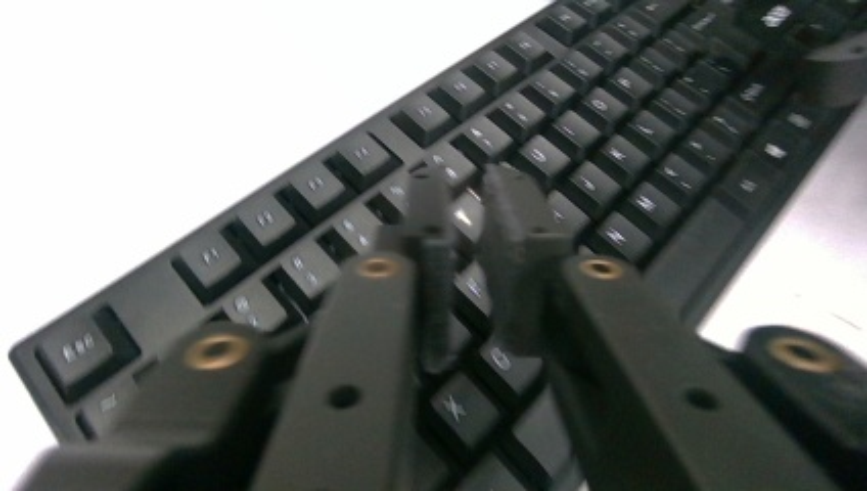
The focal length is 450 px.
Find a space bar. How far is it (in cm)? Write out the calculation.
Location: (683, 262)
Edge pixels: (673, 238), (712, 268)
Apparent size = sqrt((712 - 673)^2 + (268 - 238)^2) = 49 px
Actual size: about 1.5 cm
Depth = focal length * actual size / apparent size = 450 * 1.5 / 49 = 13.8 cm
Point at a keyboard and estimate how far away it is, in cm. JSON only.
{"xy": [626, 101], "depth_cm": 17.3}
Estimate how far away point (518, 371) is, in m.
0.120
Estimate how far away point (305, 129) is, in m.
0.177
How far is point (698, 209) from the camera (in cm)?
15.3
